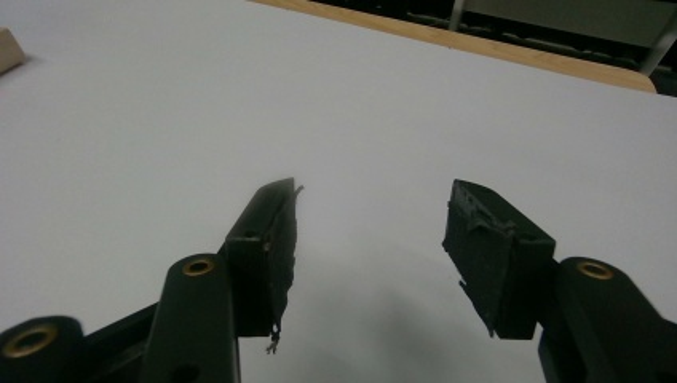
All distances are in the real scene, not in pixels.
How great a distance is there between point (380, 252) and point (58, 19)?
443mm

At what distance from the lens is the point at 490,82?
31.2 cm

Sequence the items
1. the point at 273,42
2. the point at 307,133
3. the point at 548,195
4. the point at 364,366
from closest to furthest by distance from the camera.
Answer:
the point at 364,366 < the point at 548,195 < the point at 307,133 < the point at 273,42

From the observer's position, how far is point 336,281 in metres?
0.169

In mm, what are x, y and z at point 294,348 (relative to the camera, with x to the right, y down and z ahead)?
(-18, 67, 146)

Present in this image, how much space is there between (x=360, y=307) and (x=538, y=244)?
10.5cm

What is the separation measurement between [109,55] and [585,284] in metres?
0.400

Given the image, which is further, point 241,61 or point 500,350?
point 241,61

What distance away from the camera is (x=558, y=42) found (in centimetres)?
163.0

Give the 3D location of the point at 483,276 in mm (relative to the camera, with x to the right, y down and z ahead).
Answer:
(34, 20, 82)

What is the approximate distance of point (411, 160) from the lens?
23.3cm

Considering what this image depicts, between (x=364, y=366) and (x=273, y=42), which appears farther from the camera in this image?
(x=273, y=42)

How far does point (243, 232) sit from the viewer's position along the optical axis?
0.235 feet

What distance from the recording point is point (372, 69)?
32.0cm

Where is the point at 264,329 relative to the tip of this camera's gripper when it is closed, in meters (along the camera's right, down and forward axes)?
(-0.025, 0.023, -0.038)

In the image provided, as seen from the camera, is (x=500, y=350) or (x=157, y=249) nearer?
(x=500, y=350)

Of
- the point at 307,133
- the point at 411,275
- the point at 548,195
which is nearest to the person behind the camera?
the point at 411,275

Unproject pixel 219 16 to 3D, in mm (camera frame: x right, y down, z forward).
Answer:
(-137, -202, 399)

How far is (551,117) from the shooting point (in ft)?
0.903

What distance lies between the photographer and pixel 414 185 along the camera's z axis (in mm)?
216

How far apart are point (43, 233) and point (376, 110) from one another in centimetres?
22.4

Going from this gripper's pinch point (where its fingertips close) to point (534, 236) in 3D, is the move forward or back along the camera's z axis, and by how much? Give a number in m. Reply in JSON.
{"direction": "back", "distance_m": 0.042}

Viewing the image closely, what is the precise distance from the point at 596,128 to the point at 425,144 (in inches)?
5.55

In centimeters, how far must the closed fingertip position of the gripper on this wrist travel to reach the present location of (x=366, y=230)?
8.0

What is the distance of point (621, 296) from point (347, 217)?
14.4 centimetres

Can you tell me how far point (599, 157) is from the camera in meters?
0.242

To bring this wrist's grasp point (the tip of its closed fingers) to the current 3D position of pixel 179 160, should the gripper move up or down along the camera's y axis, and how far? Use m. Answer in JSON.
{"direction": "up", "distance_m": 0.027}
